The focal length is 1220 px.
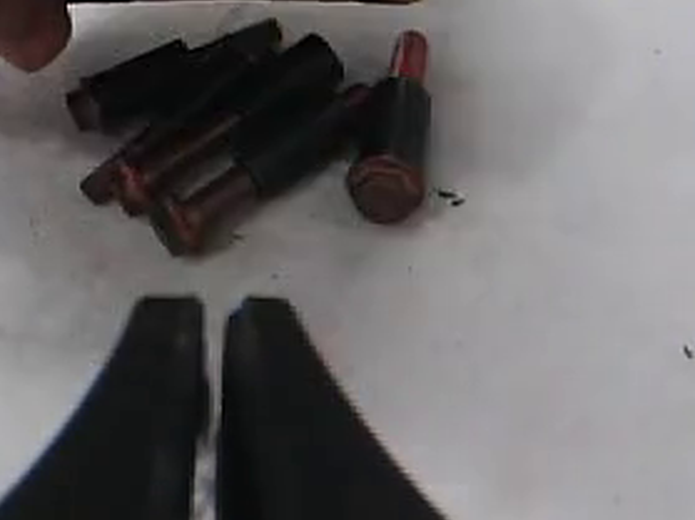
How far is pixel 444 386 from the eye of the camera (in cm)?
30.0

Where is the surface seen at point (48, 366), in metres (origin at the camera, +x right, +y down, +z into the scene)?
(-0.083, 0.030, 0.343)

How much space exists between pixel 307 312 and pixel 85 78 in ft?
0.427

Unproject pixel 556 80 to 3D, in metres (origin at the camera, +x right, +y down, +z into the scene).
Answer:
(0.060, -0.052, 0.361)

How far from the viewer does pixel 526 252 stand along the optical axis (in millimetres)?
321

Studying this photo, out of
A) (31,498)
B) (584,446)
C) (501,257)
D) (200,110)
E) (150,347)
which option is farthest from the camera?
(200,110)

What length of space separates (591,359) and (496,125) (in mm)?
87

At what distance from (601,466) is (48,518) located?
21.0 cm

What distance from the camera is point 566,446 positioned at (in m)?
0.281

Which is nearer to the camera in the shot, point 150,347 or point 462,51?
point 150,347

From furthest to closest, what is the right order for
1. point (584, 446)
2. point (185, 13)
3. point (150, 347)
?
point (185, 13), point (584, 446), point (150, 347)

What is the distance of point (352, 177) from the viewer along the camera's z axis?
13.37 inches

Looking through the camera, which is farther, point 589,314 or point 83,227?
point 83,227

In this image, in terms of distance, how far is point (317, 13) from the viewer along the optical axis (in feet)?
1.380

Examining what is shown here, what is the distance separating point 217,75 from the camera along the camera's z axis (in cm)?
38.8

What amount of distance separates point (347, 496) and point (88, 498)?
0.057 feet

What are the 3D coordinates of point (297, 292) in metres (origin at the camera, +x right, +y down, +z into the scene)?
(-0.013, 0.009, 0.335)

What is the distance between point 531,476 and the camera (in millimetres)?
279

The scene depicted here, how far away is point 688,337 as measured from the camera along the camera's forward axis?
0.956 feet

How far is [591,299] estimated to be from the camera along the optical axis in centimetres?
30.6

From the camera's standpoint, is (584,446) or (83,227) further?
(83,227)

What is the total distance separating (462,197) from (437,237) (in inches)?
0.59
